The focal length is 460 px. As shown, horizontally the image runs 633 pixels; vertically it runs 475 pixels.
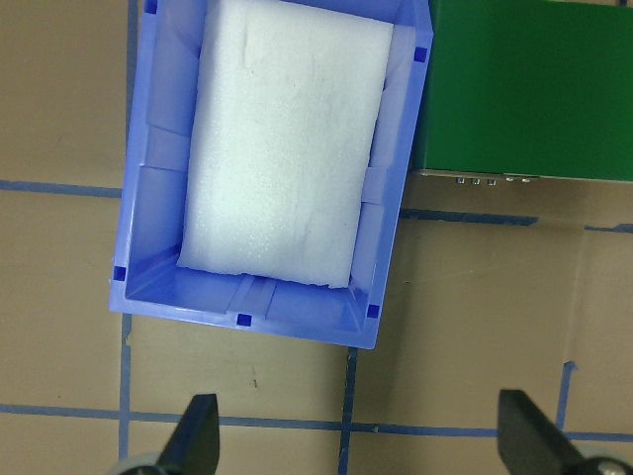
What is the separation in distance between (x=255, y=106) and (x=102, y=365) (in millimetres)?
314

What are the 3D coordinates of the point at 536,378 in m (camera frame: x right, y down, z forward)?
(0.240, 0.154, 0.505)

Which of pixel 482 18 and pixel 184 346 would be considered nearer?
pixel 482 18

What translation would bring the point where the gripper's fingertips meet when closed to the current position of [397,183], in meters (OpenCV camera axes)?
(0.045, -0.098, 0.176)

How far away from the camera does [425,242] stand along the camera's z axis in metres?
0.483

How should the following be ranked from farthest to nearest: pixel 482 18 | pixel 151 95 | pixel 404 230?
pixel 404 230 → pixel 482 18 → pixel 151 95

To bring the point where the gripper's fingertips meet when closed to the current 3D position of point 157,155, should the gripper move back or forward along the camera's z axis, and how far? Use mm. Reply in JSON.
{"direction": "forward", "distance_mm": 193}

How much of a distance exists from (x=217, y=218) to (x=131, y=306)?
127 millimetres

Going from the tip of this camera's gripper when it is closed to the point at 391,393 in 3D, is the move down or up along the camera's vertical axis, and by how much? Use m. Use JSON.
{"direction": "down", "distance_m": 0.111}

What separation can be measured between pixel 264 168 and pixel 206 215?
0.071 m

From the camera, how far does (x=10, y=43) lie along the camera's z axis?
17.45 inches

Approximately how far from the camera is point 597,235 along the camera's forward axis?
48.9 centimetres

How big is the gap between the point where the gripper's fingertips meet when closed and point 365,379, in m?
0.353

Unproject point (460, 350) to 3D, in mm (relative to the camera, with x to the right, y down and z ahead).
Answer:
(153, 121, 498)

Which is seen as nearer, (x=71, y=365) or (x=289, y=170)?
(x=289, y=170)

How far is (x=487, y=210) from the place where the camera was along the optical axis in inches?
18.93

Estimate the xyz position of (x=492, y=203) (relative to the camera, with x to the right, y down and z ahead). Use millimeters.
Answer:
(181, -38, 480)

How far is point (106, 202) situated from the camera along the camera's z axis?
465mm

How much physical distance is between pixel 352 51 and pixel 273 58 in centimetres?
7.4

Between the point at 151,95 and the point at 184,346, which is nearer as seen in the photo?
the point at 151,95

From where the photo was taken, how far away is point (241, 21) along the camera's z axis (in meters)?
0.420

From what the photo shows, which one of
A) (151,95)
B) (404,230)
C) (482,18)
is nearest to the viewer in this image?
(151,95)

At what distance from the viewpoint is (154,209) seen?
371 mm

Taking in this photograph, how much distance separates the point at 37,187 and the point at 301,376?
33.3 centimetres

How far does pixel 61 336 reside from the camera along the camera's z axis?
1.575ft

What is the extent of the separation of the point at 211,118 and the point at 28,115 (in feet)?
0.621

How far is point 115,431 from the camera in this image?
49.5 centimetres
